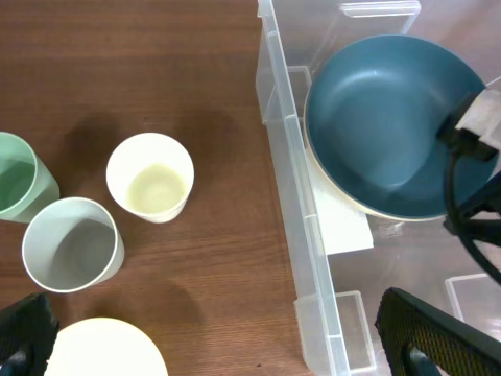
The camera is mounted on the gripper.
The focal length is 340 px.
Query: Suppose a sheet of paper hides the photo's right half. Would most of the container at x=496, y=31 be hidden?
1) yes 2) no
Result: 1
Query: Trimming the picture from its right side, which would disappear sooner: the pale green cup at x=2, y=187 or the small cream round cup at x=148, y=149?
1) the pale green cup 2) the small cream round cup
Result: 2
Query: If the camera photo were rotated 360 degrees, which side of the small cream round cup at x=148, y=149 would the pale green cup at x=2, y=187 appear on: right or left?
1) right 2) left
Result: 2
